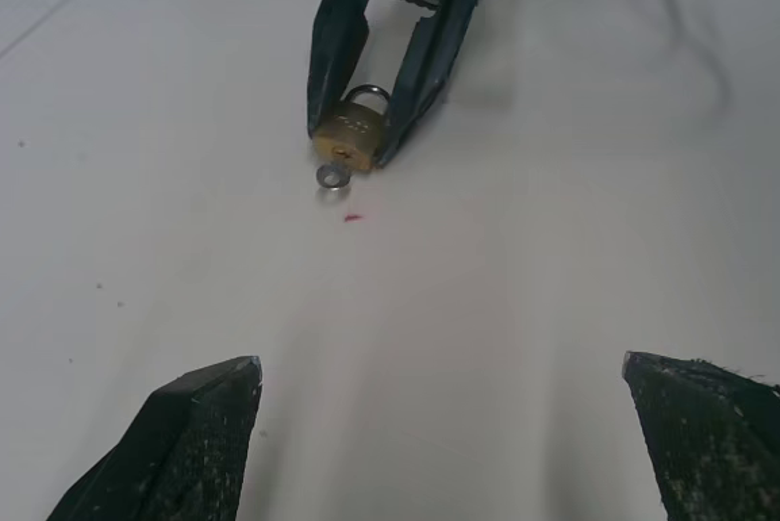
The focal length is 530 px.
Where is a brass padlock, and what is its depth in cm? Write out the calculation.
Location: (349, 137)
Endpoints: (326, 119), (383, 137)
Apparent size = sqrt((383 - 326)^2 + (137 - 119)^2) = 60 px
True size ≈ 2.2 cm
Distance from the camera = focal length * true size / apparent size = 530 * 2.2 / 60 = 19.4 cm
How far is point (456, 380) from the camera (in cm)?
15.9
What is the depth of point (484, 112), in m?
0.219
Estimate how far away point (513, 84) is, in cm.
22.8
